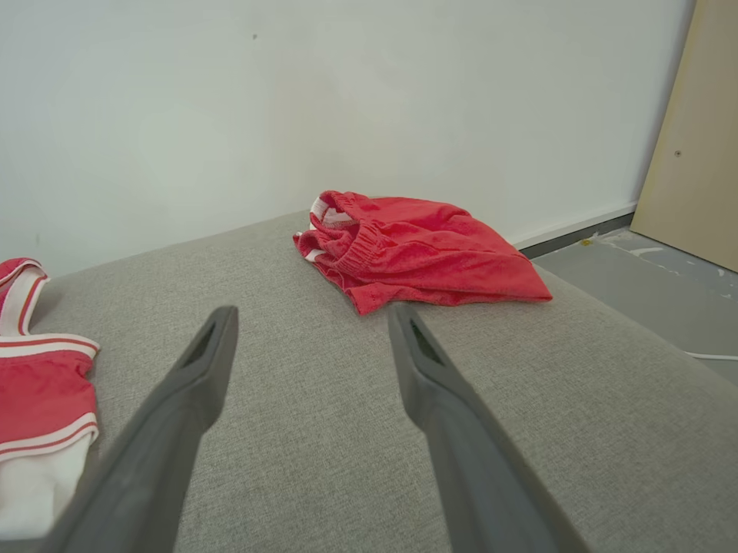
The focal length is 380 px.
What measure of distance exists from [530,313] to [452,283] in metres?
0.06

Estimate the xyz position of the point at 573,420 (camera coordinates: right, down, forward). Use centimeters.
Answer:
(10.8, 7.7, 20.3)

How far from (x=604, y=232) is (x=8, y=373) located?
120.5cm

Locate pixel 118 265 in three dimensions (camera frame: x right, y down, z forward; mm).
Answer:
(-276, -14, 387)

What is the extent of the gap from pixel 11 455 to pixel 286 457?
0.469 feet

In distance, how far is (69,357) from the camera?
21.8 cm

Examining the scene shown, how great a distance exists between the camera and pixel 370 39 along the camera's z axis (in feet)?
1.96

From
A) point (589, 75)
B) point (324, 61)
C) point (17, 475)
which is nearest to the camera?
point (17, 475)

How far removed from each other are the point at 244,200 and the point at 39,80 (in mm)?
298

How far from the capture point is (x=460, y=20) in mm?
648

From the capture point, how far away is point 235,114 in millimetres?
554

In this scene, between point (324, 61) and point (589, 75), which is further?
point (589, 75)

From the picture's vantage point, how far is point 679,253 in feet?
3.15

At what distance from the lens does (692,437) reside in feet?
0.64

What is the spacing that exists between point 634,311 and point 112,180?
0.97m

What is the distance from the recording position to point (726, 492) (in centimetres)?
16.9

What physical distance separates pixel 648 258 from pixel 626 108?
0.34m

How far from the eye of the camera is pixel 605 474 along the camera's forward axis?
179 mm

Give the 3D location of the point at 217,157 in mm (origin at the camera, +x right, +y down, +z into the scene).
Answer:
(-231, -183, 565)

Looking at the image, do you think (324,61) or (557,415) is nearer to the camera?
(557,415)

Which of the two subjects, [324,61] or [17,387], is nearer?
[17,387]

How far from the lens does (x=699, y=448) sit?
189 millimetres

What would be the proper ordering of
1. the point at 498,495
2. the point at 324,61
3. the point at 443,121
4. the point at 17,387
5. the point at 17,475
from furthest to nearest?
the point at 443,121
the point at 324,61
the point at 17,387
the point at 17,475
the point at 498,495
